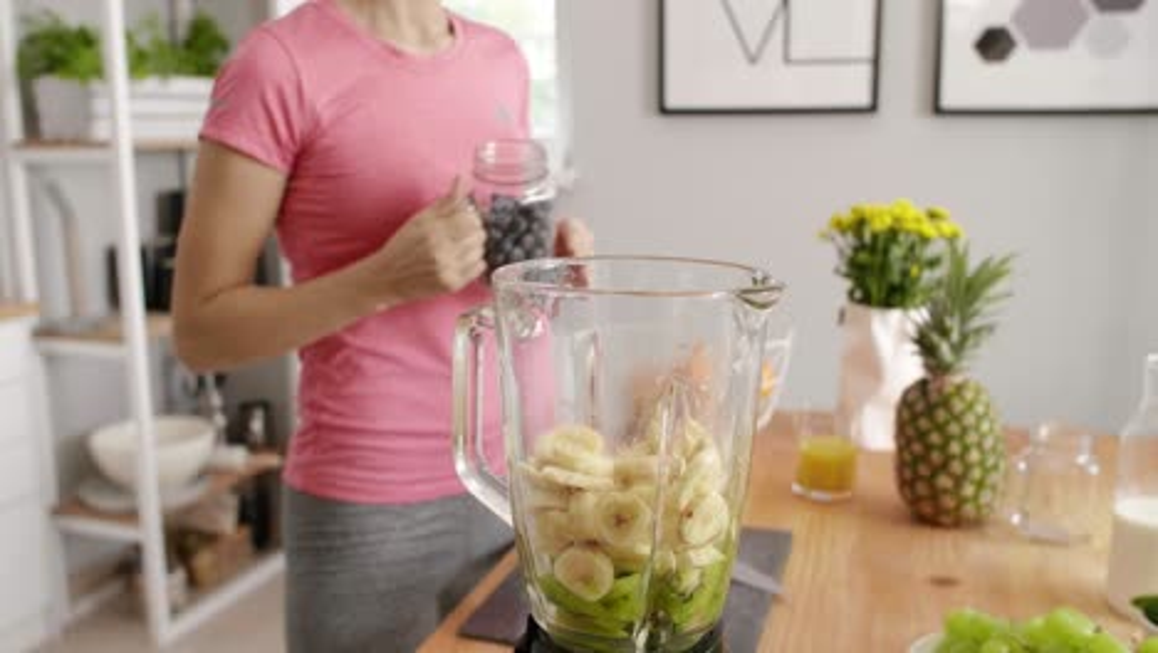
Estimate the camera's range to the white bowl near <169, 451>. Use feet. 9.7
Let me know whether the pineapple near <953, 401> is farther from the camera than 4 feet. Answer yes or no. Yes.
What's the distance from my viewpoint to the glass jar near <515, 201> in feet? 5.6
Camera-to-white vase near <874, 372> range in feet? 6.5
What is the distance between the camera and the glass of orange juice near <825, 458> in feet? 5.9
Which is the more faraway one, the yellow flower bouquet near <889, 251> or point <614, 186>? point <614, 186>
If you measured straight from the yellow flower bouquet near <889, 251> to point <614, 186> with a ruler, what would you get in feet? 3.0
Which of point <637, 149> and point <679, 500> is the camera farther from? point <637, 149>
